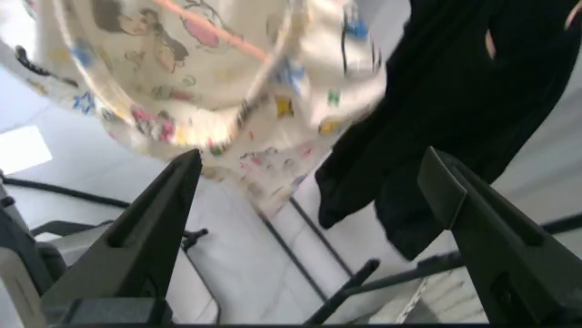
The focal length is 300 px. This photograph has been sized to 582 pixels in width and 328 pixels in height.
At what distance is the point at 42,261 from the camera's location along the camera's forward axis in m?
0.30

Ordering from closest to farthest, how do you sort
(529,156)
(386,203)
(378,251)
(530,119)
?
1. (530,119)
2. (386,203)
3. (529,156)
4. (378,251)

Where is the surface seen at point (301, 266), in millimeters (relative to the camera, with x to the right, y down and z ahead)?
(44, 381, 1095)

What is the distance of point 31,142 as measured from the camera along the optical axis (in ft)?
3.27

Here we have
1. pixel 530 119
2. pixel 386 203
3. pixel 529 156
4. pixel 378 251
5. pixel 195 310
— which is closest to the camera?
pixel 530 119

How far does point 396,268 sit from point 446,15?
3.241ft

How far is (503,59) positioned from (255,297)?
0.95 m

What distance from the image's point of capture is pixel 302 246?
44.74 inches

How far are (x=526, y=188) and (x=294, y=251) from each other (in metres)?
0.89

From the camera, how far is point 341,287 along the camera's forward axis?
1100mm

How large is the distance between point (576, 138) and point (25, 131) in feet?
5.95

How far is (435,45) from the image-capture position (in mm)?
489

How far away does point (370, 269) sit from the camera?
1140 millimetres

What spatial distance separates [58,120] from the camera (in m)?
1.07

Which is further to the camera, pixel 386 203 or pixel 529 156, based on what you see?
pixel 529 156

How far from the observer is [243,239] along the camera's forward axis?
1.08 meters

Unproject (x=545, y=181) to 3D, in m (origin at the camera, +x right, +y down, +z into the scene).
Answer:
(0.892, 0.061, 1.010)

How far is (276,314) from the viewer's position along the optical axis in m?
1.00

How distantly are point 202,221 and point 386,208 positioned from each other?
78.6cm

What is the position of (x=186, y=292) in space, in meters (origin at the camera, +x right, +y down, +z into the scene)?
(-0.251, 0.311, 0.712)

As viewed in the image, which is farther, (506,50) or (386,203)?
(386,203)

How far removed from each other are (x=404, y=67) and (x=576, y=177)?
84.0 centimetres

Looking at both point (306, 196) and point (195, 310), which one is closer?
point (195, 310)
